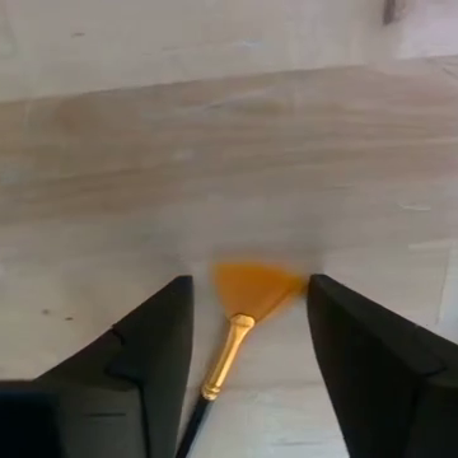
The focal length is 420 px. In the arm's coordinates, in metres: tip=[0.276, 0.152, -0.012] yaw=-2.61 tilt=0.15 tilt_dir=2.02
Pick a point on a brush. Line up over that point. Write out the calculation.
Brush: at (235, 327)
Spot straight below the gripper: (260, 295)
Error right in the image ≈ -0.006 m
Error up in the image ≈ -0.009 m
Image right, in the arm's axes = (cos(yaw), sin(yaw)) = (cos(-2.61), sin(-2.61)) = (-0.862, -0.507)
Image up, in the arm's axes = (-sin(yaw), cos(yaw)) = (0.507, -0.862)
Move = error right · image right + error up · image up = -0.006 · (-0.862, -0.507) + (-0.009) · (0.507, -0.862) = (0.001, 0.011) m
Goal = tip + move = (0.276, 0.152) + (0.001, 0.011) = (0.277, 0.163) m
Length of the move = √(0.001² + 0.011²) = 0.011 m
Already lined up (within 0.02 m)? 0.011 < 0.02, so yes
